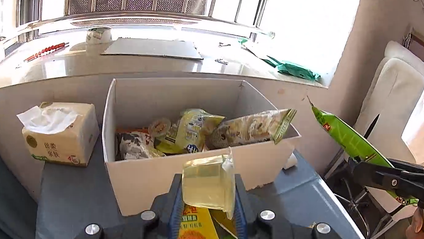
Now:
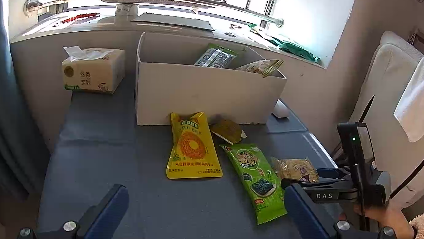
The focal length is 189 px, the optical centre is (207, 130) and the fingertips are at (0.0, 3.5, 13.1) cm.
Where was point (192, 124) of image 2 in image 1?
[189, 218]
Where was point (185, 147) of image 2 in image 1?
out of view
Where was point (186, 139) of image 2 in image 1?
out of view
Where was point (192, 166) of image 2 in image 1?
out of view
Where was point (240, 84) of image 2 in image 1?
[246, 156]
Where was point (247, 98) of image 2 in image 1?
[254, 169]
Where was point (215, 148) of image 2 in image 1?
out of view
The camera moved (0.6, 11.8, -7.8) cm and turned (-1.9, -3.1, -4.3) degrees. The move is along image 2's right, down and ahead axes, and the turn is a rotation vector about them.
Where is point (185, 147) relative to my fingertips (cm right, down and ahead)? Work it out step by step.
Match in image 1: out of view, so can't triangulate
Estimated depth: about 28.2 cm
Right of the camera = (x - centre x) * depth / focal length = (185 - 207) * 28.2 / 189 = -3.3 cm
Down from the camera = (y - centre y) * depth / focal length = (147 - 130) * 28.2 / 189 = 2.5 cm
Offset = (right, down, depth) - fingertips = (-3.3, 2.5, 28.2) - (0.0, 3.5, 13.1) = (-3.3, -1.0, 15.1) cm
Between the fingers? no
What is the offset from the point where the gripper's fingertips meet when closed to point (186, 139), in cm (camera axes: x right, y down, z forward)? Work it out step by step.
Match in image 1: out of view, so can't triangulate
Estimated depth: about 28.9 cm
Right of the camera = (x - centre x) * depth / focal length = (186 - 207) * 28.9 / 189 = -3.2 cm
Down from the camera = (y - centre y) * depth / focal length = (139 - 130) * 28.9 / 189 = 1.4 cm
Offset = (right, down, depth) - fingertips = (-3.2, 1.4, 28.9) - (0.0, 3.5, 13.1) = (-3.2, -2.1, 15.8) cm
Between the fingers? no
